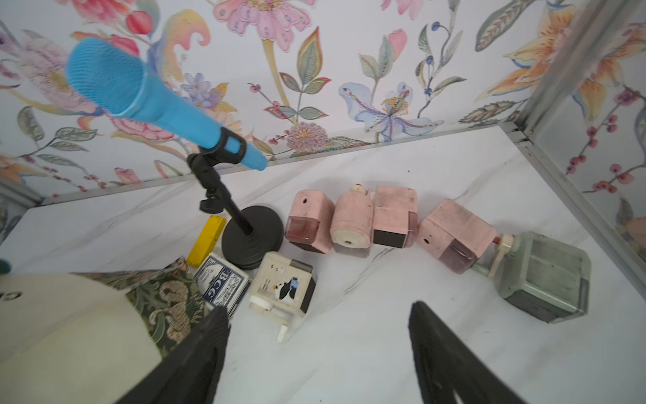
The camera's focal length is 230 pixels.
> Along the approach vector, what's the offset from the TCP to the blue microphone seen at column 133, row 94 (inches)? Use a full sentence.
In the pointing direction, the distance still to close between the jaws and the blue microphone seen at column 133, row 94 is 4.7 in.
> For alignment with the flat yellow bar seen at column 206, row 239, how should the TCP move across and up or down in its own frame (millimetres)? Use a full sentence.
To line the gripper up with the flat yellow bar seen at column 206, row 239 in its own frame, it should move 197 mm to the left and 161 mm down.
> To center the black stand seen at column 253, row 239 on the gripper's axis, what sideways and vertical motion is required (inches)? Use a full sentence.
The in-plane displacement from the gripper axis to the black stand seen at column 253, row 239 amounts to 4.2 in to the left and 5.7 in down.
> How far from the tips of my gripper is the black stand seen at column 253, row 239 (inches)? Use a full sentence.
The gap between the jaw tips and the black stand seen at column 253, row 239 is about 11.9 in.
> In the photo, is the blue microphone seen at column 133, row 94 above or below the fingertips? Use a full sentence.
In the photo, the blue microphone seen at column 133, row 94 is above the fingertips.
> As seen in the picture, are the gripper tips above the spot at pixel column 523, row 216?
Nope.
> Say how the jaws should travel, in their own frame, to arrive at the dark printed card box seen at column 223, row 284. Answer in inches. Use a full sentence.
In the gripper's frame, the offset from the fingertips to the dark printed card box seen at column 223, row 284 is 5.6 in to the left, 7.3 in down and 7.4 in forward.
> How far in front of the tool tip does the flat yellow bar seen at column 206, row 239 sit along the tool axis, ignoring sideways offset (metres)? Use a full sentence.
In the pointing direction, the distance still to close between the jaws and the flat yellow bar seen at column 206, row 239 is 0.262 m.
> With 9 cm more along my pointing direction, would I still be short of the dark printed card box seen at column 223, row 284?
Yep.
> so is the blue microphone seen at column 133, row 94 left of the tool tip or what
Yep.
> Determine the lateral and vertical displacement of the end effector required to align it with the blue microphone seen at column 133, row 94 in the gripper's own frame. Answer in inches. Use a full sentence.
The alignment correction needed for the blue microphone seen at column 133, row 94 in the tool frame is 5.5 in to the left and 2.9 in up.
